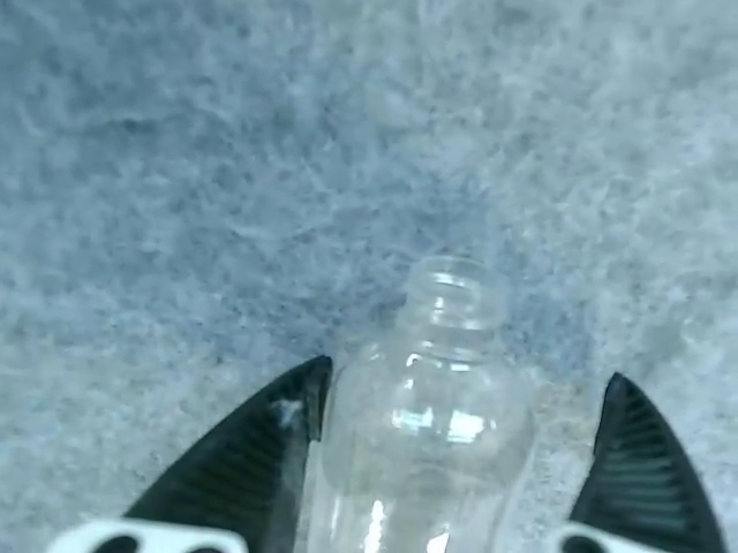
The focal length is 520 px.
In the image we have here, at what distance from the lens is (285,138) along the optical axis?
0.336ft

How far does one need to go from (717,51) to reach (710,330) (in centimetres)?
6.0

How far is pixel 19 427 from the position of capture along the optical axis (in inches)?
4.90

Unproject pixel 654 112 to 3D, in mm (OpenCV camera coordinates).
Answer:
(54, -33, 103)

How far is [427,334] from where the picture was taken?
0.114 m

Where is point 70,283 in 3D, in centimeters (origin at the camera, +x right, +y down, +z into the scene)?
(-6.7, 0.1, 11.2)

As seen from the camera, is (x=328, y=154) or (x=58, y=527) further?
(x=58, y=527)

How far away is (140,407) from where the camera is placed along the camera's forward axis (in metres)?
0.123

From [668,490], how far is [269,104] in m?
0.096

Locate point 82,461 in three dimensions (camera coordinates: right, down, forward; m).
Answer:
(-0.074, 0.045, 0.128)

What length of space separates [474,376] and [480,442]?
1.7cm

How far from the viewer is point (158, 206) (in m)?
0.107

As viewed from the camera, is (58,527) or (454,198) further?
(58,527)

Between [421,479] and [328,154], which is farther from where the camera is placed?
[421,479]

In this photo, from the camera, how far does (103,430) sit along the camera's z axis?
12.5cm

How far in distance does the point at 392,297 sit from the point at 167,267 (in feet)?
0.160

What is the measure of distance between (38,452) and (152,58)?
9.8cm

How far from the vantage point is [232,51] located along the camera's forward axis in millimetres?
97

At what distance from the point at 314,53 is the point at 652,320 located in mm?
93

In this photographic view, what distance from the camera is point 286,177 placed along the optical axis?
0.105 m

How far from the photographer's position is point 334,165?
0.342 ft
